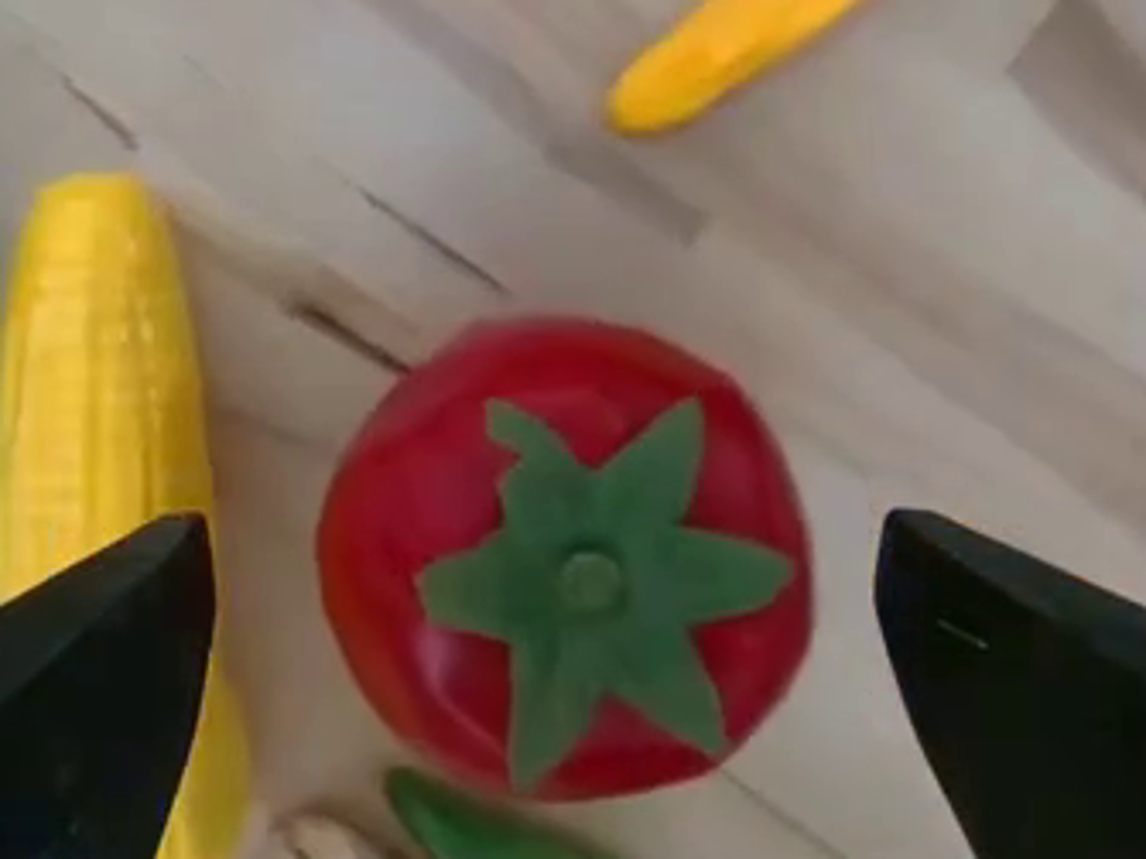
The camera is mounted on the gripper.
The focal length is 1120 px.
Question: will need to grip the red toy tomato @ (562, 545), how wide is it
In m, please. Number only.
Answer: 0.061

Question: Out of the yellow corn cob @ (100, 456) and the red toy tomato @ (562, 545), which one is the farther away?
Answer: yellow corn cob

